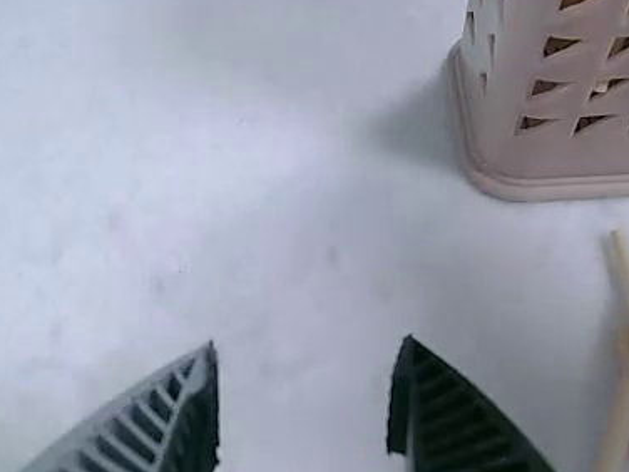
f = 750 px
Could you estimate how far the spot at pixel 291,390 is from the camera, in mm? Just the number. 242
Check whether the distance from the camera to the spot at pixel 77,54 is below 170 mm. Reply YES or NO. NO
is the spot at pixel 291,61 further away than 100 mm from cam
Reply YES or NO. YES
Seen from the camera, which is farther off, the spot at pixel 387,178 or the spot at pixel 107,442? spot at pixel 387,178
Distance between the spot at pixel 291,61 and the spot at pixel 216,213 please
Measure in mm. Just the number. 79
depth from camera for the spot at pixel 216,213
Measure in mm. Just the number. 277
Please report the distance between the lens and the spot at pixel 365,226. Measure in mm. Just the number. 272
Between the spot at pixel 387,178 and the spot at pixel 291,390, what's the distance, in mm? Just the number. 89
